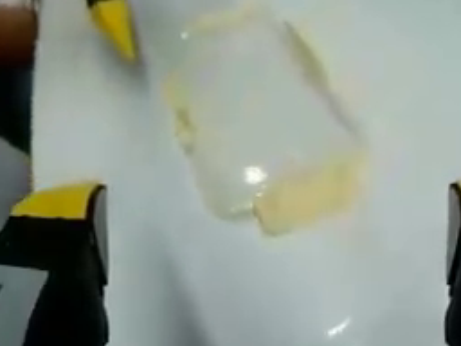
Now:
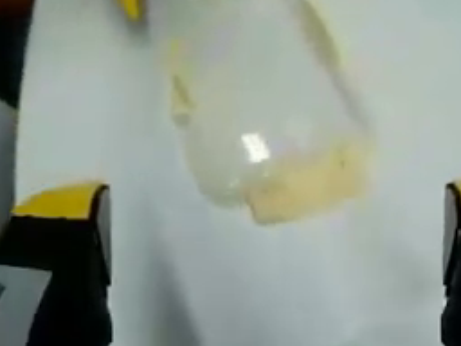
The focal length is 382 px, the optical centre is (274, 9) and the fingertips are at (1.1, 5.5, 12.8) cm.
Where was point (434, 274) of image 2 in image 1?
[436, 275]
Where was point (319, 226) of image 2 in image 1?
[321, 234]
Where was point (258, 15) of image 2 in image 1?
[247, 45]
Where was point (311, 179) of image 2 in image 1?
[311, 192]
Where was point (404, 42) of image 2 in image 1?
[387, 59]
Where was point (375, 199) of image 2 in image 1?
[372, 206]
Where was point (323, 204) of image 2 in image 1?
[324, 214]
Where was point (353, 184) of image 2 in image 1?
[351, 194]
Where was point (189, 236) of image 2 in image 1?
[200, 253]
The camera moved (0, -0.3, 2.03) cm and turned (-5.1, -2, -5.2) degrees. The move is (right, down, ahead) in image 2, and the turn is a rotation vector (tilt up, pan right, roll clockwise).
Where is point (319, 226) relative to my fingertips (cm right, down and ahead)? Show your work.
In image 1: (321, 234)
Lens distortion: too large to triangulate
Depth ≈ 17.6 cm
Right of the camera ≈ 2.4 cm
Down from the camera ≈ 11.4 cm
Offset = (right, down, depth) - fingertips = (2.4, 11.4, 17.6) - (1.1, 5.5, 12.8) = (1.3, 5.9, 4.8) cm
Would the fingertips close on that exact spot? no
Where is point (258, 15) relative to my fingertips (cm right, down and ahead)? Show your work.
In image 1: (247, 45)
Lens distortion: small
Without the rotation = (247, 45) rotated by (5.1, 2, 5.2) degrees = (259, 9)
Disparity in y = 9 - 15 = -6 px, too small to triangulate
Depth ≈ 30.3 cm
Right of the camera = (x - centre x) · depth / focal length = (258 - 274) · 30.3 / 382 = -1.3 cm
Down from the camera = (y - centre y) · depth / focal length = (15 - 9) · 30.3 / 382 = 0.5 cm
Offset = (right, down, depth) - fingertips = (-1.3, 0.5, 30.3) - (1.1, 5.5, 12.8) = (-2.4, -5.0, 17.5) cm
Would the fingertips close on that exact spot? no
